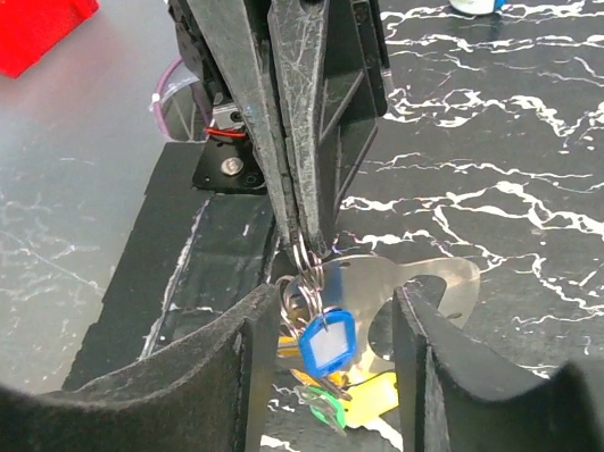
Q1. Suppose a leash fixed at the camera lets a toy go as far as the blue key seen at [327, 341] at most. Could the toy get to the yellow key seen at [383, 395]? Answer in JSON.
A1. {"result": "no"}

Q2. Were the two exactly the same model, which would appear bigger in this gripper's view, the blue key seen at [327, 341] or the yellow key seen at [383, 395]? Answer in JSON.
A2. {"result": "the blue key"}

